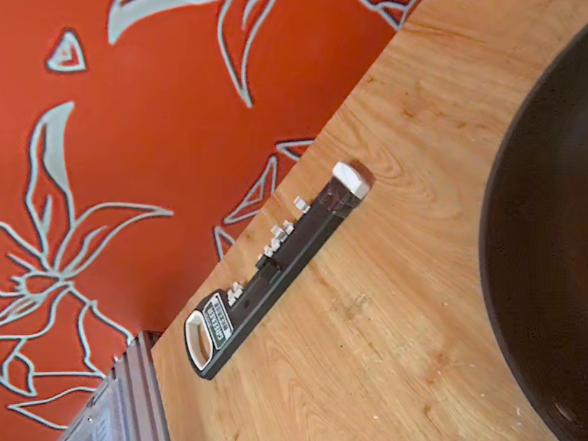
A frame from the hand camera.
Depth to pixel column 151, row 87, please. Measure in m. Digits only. 0.570
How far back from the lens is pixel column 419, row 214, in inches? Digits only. 17.5
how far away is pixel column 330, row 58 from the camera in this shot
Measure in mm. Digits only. 636
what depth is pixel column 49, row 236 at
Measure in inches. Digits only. 23.5
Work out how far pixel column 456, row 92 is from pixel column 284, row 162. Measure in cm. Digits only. 25.9
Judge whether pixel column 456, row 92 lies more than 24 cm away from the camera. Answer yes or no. Yes.
